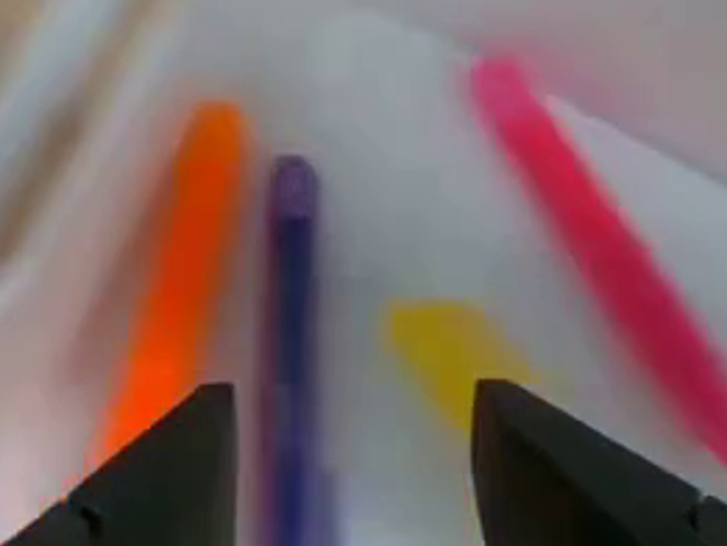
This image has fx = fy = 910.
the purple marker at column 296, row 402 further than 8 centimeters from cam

yes

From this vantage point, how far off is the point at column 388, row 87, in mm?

around 178 millimeters

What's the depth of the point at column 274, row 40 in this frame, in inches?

around 6.8 inches

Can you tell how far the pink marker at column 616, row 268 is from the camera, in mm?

around 178 millimeters

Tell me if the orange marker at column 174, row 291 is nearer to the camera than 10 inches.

yes

